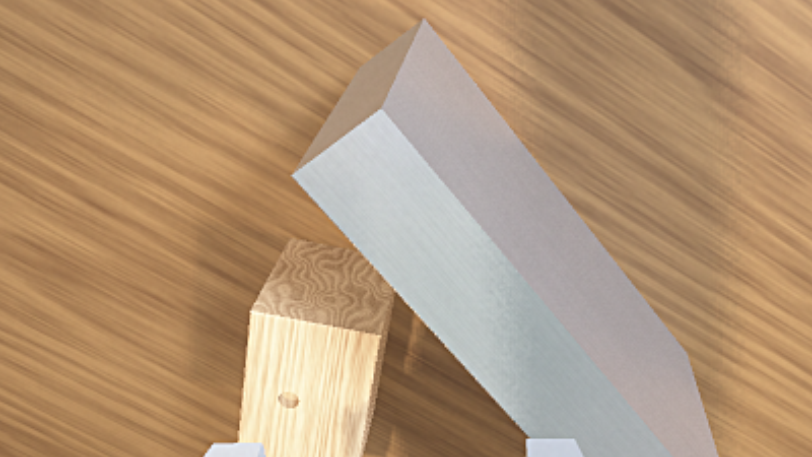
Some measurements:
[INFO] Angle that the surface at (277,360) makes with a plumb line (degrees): 90
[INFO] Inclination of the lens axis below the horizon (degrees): 62
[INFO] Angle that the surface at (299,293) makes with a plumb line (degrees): 0
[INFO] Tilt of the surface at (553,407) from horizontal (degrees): 0
